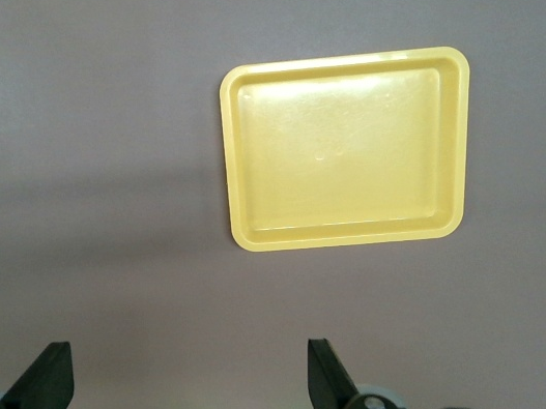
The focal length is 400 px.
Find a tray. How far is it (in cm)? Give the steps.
Location: (344, 147)
Opposite edges: (226, 159), (465, 140)
Apparent span = √((465 − 226)² + (159 − 140)²) = 240 px
True span ≈ 33.1 cm
Distance from the camera = focal length × true span / apparent span = 400 × 33.1 / 240 = 55.2 cm
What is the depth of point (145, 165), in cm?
59.4
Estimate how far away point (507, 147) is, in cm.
56.9
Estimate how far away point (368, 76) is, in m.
0.556
